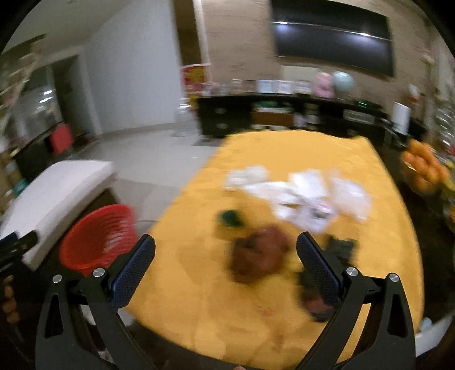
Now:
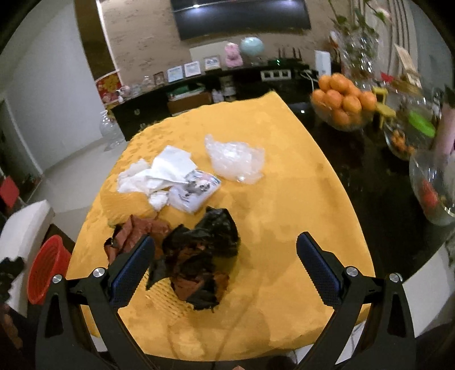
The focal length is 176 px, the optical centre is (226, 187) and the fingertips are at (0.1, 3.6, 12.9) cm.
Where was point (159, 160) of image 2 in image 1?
[300, 178]
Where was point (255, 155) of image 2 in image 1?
[368, 200]
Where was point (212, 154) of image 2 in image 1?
[338, 187]
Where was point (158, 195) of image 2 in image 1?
[284, 209]
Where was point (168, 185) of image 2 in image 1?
[298, 203]
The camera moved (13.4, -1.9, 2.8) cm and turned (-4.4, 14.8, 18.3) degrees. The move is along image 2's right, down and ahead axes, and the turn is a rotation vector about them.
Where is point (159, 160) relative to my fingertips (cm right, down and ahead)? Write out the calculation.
Same point in image 1: (300, 178)
Lens distortion: too large to triangulate
Depth by eye ≈ 24.9 cm
Right of the camera ≈ -10.0 cm
Down from the camera ≈ -4.1 cm
From the fingertips = (right, down, depth) - fingertips = (-10.0, -4.1, 24.9) - (0.1, 3.6, 12.9) = (-10.1, -7.7, 12.0) cm
Would the fingertips close on that exact spot? no
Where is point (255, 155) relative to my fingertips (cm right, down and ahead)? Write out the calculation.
Same point in image 1: (368, 200)
Lens distortion: too large to triangulate
Depth by eye ≈ 26.4 cm
Right of the camera ≈ 4.5 cm
Down from the camera ≈ -4.9 cm
From the fingertips = (right, down, depth) - fingertips = (4.5, -4.9, 26.4) - (0.1, 3.6, 12.9) = (4.4, -8.5, 13.5) cm
Would the fingertips close on that exact spot? no
